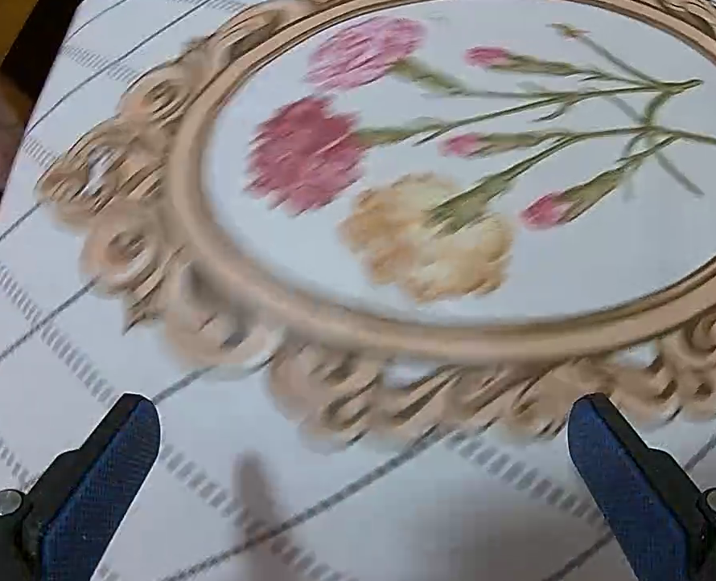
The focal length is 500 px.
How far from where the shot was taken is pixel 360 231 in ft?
0.517

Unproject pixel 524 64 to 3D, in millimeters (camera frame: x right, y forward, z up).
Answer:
(63, 165, 84)

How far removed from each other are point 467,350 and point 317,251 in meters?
0.057

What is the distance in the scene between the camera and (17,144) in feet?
1.630

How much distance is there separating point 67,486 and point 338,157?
5.24 inches

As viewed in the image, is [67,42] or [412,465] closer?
[412,465]

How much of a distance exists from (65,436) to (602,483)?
0.174 metres

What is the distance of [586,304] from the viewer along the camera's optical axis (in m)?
0.137

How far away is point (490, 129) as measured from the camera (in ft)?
0.524

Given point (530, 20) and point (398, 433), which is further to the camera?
point (530, 20)

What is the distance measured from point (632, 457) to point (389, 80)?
15.0 centimetres

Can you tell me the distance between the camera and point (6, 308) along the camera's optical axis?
0.179 metres

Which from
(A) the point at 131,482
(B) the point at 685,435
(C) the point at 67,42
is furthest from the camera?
(C) the point at 67,42

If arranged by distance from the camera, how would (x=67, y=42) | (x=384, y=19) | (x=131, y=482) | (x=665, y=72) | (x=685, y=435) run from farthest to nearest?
(x=67, y=42) → (x=384, y=19) → (x=665, y=72) → (x=685, y=435) → (x=131, y=482)

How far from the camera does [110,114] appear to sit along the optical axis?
0.198 meters

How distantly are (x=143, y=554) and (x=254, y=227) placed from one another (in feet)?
0.395

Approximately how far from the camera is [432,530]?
128mm

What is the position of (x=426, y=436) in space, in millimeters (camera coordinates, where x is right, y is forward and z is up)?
(19, 136, -42)

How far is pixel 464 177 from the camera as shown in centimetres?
15.6

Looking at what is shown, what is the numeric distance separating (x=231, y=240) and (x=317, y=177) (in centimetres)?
3.7

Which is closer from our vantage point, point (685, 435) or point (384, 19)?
point (685, 435)

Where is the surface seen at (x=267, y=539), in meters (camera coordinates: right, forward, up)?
(-0.027, 0.135, -0.076)

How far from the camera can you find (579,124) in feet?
0.505
